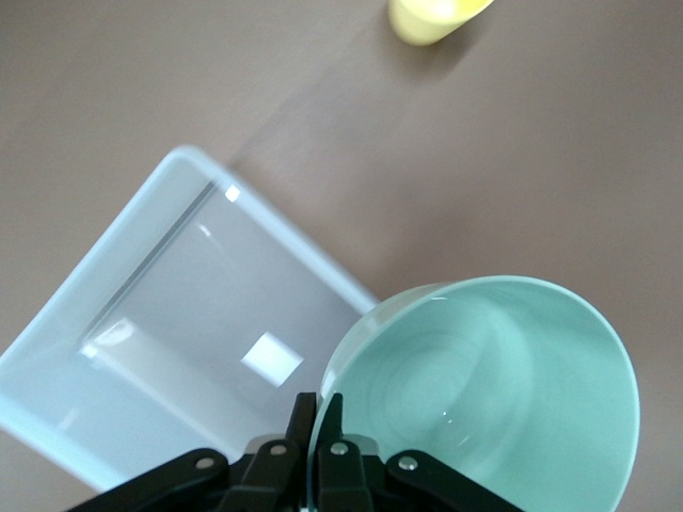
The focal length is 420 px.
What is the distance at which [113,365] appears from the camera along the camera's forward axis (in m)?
0.398

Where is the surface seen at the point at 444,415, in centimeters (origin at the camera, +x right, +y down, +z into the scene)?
(5.0, 7.8, 20.8)

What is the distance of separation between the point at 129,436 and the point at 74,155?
0.828ft

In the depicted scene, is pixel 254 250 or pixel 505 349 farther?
pixel 254 250

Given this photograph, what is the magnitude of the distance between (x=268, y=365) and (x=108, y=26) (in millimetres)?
324

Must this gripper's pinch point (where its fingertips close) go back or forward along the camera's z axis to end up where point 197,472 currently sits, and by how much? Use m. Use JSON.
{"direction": "back", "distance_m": 0.059}

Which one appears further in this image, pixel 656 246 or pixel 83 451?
pixel 656 246

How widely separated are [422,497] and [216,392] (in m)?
0.347

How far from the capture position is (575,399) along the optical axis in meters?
0.188

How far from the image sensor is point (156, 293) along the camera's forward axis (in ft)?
1.261

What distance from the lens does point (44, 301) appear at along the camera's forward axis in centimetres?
38.5

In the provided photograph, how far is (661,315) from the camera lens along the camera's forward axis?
1.333ft

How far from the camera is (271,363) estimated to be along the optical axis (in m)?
0.400

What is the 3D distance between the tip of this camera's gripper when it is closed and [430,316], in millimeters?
72

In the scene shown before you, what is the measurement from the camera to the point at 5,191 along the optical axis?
1.188ft

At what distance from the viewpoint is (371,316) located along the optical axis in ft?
0.588

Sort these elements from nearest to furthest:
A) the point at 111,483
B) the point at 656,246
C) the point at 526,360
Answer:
the point at 526,360, the point at 111,483, the point at 656,246

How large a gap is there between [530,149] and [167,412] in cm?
42.4

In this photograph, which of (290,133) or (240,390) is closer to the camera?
(290,133)

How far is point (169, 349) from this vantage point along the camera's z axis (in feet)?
1.299

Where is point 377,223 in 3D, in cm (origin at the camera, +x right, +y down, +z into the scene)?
(3.0, -3.4, 37.8)

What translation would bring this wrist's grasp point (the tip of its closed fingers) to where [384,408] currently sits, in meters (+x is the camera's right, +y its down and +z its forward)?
(0.030, 0.011, 0.041)

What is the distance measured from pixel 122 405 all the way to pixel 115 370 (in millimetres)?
36

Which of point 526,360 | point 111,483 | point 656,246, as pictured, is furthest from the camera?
point 656,246

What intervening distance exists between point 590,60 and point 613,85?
0.031 m

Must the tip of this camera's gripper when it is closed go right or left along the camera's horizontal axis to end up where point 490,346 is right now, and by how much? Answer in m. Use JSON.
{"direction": "right", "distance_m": 0.083}

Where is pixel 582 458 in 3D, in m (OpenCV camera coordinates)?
(0.107, 0.089, 0.185)
